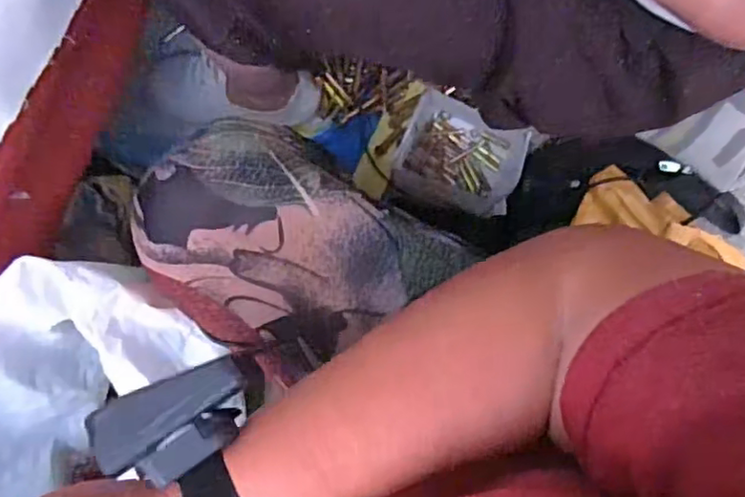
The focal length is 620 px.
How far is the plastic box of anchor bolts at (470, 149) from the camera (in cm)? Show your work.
Edges: (403, 134), (518, 183)
Real size ≈ 16.3 cm
Apparent size = √((518 − 403)² + (183 − 134)²) = 125 px
Distance from the camera = focal length × real size / apparent size = 620 × 16.3 / 125 = 80.8 cm
